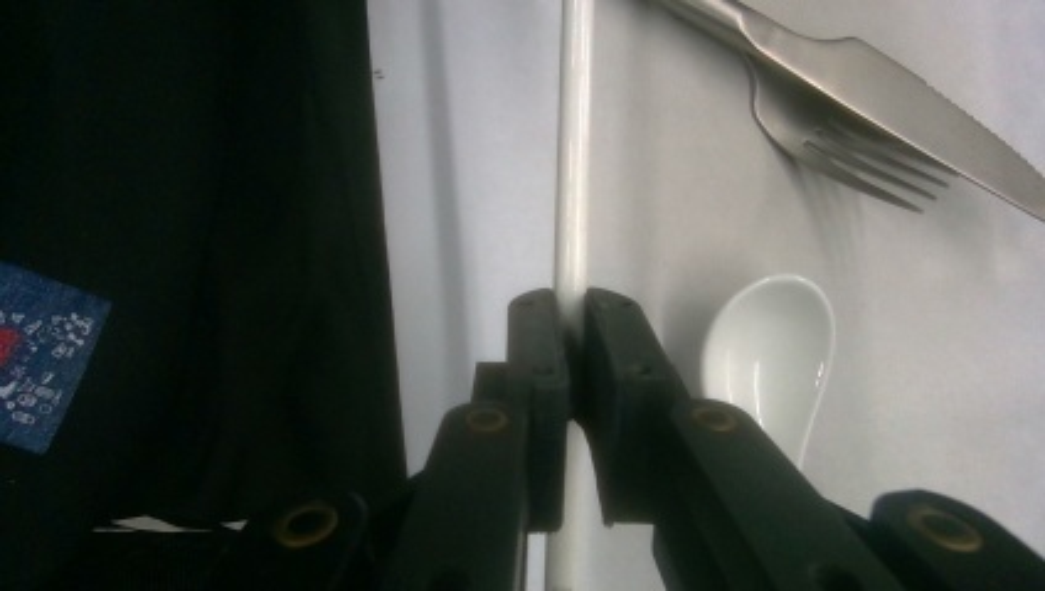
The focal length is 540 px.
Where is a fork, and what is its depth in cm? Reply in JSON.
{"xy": [821, 136], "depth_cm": 17.0}
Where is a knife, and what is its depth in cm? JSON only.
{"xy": [846, 70], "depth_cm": 16.1}
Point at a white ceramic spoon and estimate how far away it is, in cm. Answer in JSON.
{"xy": [770, 338], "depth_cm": 15.9}
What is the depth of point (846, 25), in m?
0.18
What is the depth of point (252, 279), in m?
0.19
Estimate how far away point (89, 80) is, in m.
0.16
